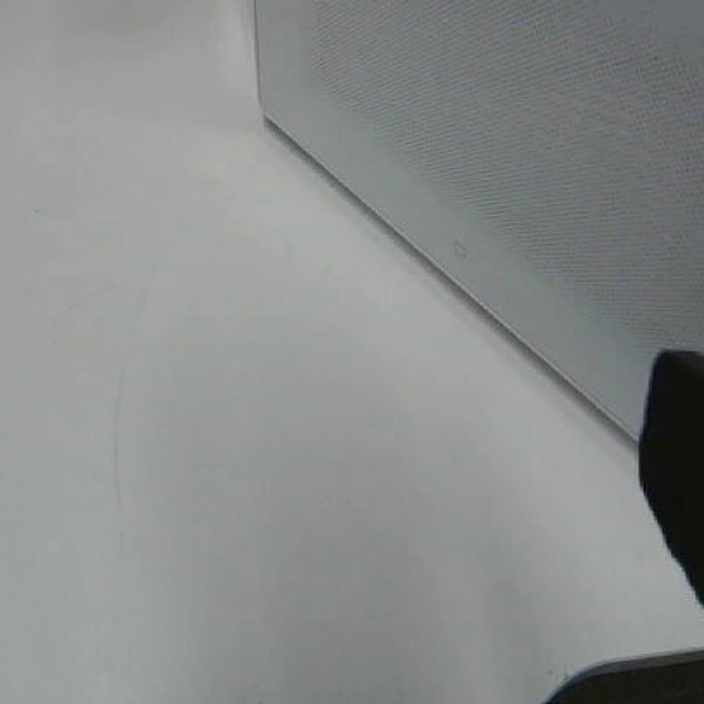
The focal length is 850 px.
What lateral offset separates the white box-shaped microwave oven from the gripper's fingertips?
a: left: 4.1 inches b: right: 4.1 inches
b
Find how much the white box-shaped microwave oven is above or below the end effector axis, per the wrist camera. Measure in inches.
up: 0.8 inches
Tell me the distance from the viewpoint to the white box-shaped microwave oven.
a: 23.4 inches b: 6.5 inches c: 12.3 inches
c
